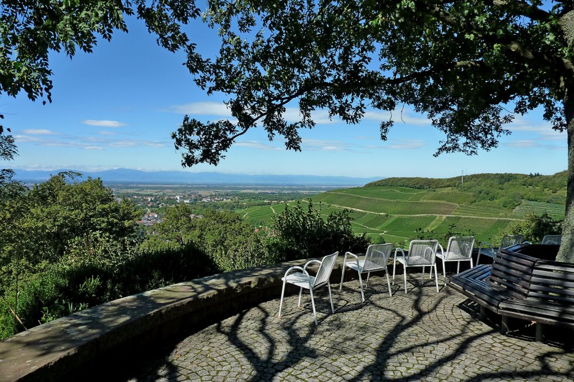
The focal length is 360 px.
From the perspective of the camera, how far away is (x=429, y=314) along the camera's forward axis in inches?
177

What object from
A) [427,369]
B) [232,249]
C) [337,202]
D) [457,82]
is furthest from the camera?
[337,202]

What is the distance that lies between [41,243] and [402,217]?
31582 millimetres

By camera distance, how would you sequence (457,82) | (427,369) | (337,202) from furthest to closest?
(337,202) > (457,82) > (427,369)

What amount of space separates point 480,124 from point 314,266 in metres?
7.09

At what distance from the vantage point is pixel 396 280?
6367mm

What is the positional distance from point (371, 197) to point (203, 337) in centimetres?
4407

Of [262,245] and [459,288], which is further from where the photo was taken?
[262,245]

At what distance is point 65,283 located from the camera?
3992 millimetres

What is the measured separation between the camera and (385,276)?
21.8ft

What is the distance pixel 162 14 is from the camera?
6.66 metres

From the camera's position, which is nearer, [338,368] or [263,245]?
[338,368]

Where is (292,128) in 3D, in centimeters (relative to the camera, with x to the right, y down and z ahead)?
(12, -144, 820)

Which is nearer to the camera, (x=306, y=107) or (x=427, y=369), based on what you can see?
(x=427, y=369)

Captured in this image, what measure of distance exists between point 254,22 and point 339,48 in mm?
2000

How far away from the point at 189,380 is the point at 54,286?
2018 millimetres

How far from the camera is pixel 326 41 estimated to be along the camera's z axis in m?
6.72

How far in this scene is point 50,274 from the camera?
4301mm

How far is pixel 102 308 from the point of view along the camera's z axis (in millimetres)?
3543

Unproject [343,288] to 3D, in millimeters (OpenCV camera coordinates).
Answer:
(932, 1588, 5848)

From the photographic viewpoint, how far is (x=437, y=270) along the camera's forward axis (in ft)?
23.3

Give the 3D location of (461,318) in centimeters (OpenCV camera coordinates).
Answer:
(211, 155, 433)

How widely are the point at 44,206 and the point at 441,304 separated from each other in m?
15.9
